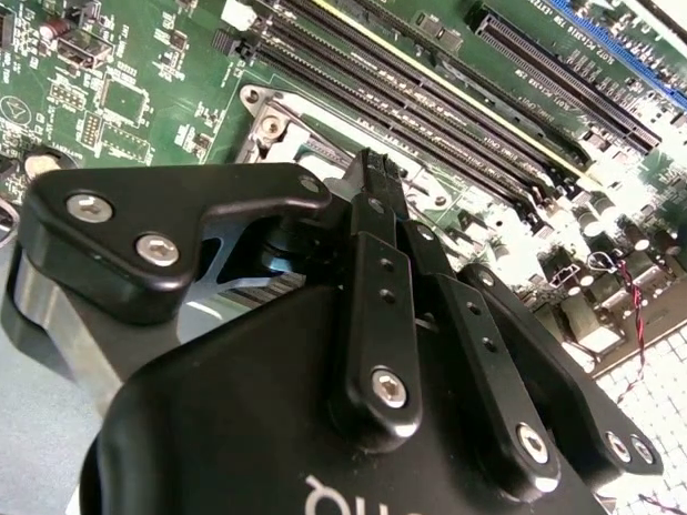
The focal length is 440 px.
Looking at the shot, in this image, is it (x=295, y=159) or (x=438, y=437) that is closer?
(x=438, y=437)

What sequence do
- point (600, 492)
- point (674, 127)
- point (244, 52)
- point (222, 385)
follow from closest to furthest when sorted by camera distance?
point (222, 385)
point (600, 492)
point (244, 52)
point (674, 127)

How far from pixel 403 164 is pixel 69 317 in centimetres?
15.0

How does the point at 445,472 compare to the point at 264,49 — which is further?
the point at 264,49

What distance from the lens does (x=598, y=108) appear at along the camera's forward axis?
0.553 feet

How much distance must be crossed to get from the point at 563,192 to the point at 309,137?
0.357 ft

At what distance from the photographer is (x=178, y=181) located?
9.1 cm

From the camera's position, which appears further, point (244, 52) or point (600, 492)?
point (244, 52)

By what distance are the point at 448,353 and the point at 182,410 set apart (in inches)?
2.19

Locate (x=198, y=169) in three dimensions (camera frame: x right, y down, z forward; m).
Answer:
(-0.033, -0.020, 0.098)

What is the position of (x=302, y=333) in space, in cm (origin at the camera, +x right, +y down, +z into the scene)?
(-0.7, 1.4, 8.0)

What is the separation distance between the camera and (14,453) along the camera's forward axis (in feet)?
0.52

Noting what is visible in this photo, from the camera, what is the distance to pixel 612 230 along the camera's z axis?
0.703 feet

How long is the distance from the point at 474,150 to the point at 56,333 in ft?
0.54

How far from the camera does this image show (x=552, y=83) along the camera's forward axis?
0.17 metres

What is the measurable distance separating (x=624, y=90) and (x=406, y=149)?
8.7cm

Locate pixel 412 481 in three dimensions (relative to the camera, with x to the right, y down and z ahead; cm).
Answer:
(1.0, 3.3, 6.5)

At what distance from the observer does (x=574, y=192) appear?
0.18m

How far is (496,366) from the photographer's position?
0.09 metres

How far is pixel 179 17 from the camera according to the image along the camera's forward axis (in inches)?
6.30

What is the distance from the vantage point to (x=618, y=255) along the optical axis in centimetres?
20.6

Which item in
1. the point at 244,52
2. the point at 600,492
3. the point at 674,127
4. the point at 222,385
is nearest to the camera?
the point at 222,385

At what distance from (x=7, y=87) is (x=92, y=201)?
0.505ft
